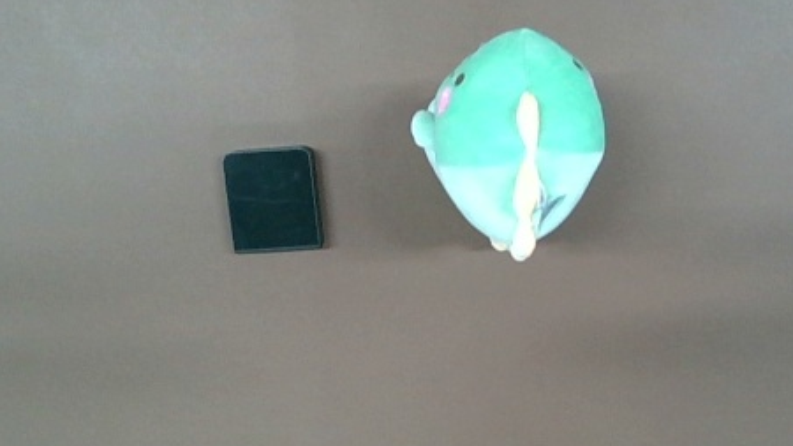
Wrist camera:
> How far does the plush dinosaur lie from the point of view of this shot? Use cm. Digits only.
37.5
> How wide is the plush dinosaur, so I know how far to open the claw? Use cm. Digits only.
10.8
